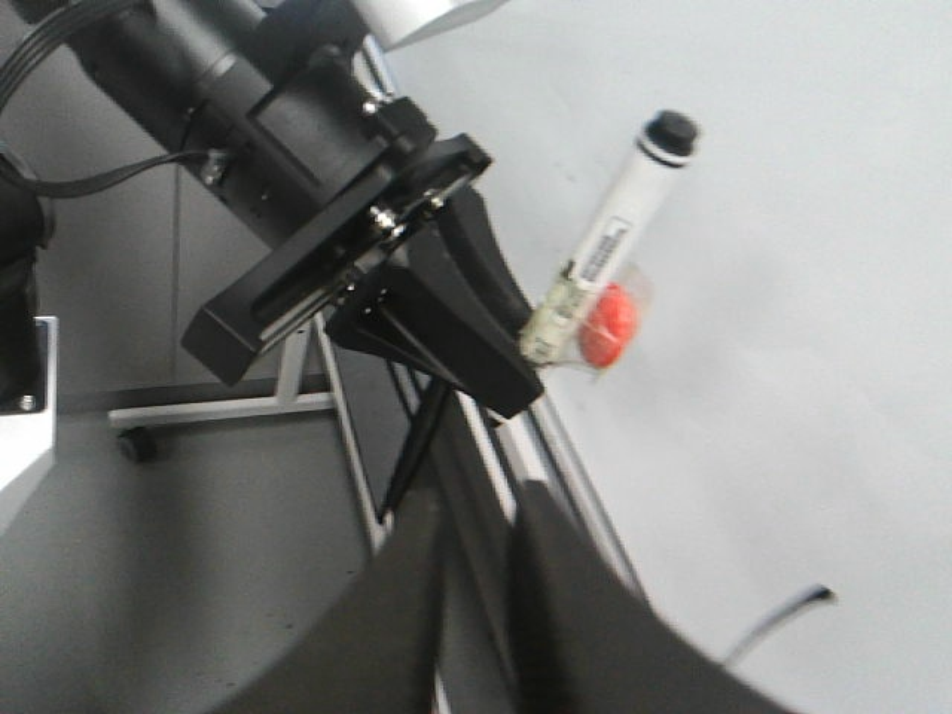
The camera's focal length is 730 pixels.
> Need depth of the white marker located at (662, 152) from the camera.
19 centimeters
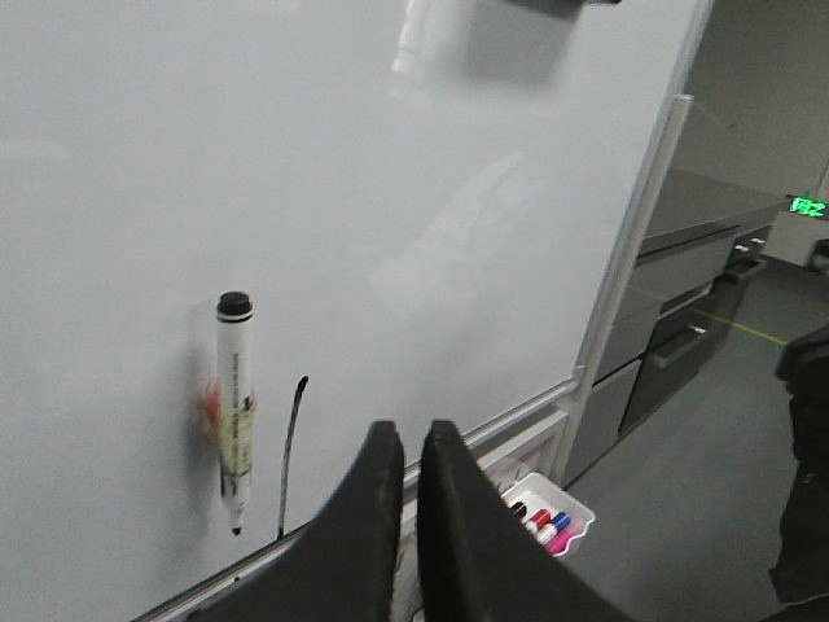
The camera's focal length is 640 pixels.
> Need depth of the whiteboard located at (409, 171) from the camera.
36 centimeters
